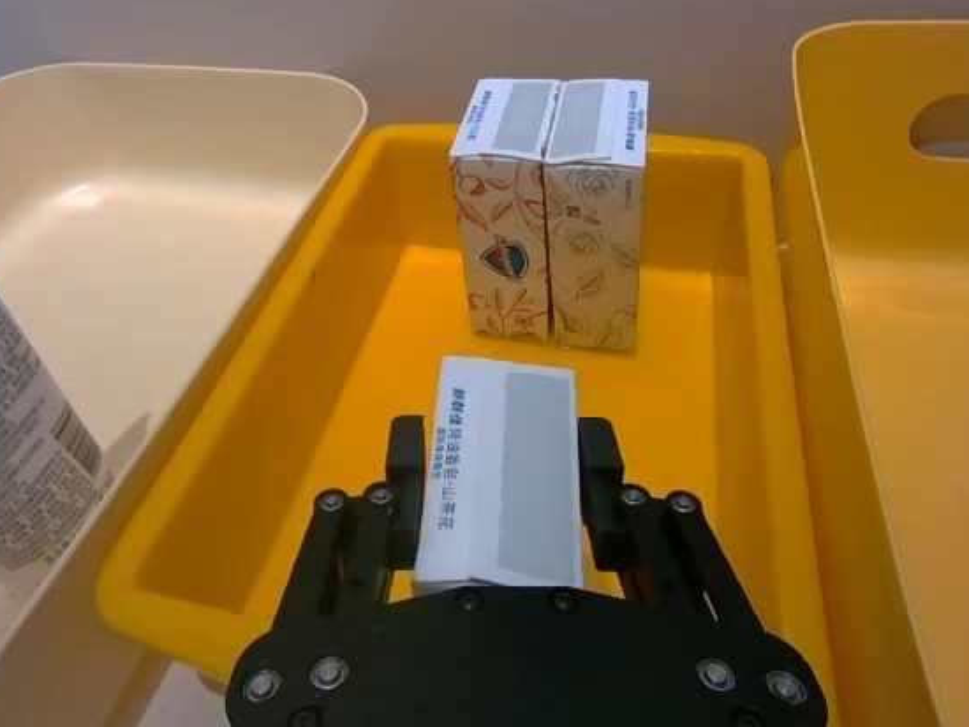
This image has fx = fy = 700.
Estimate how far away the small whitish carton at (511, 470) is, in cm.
15.4
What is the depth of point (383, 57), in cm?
35.2
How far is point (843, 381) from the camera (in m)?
0.157
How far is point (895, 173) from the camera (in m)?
0.305
